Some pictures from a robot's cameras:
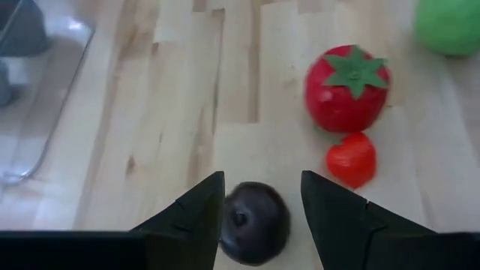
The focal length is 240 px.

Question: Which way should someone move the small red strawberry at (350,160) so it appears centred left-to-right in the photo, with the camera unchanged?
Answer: Left.

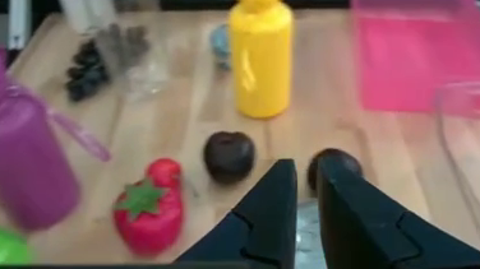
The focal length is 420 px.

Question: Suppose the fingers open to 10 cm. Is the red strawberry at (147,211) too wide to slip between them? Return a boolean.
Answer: False

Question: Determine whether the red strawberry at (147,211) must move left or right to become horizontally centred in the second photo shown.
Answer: Right.

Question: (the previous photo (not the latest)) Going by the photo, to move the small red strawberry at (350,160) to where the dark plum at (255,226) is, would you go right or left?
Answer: Left.

